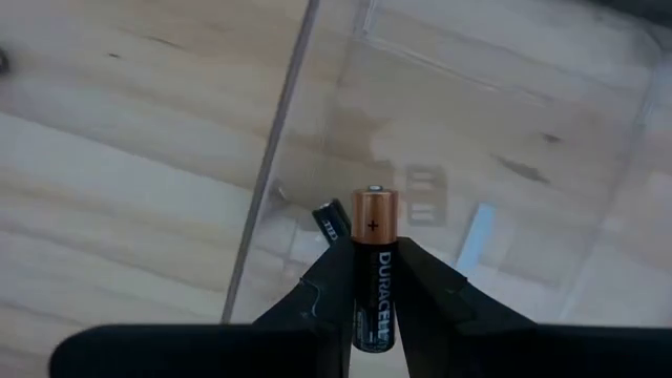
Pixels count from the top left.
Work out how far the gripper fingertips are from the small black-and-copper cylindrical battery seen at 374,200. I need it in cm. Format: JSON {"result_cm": 2.1}
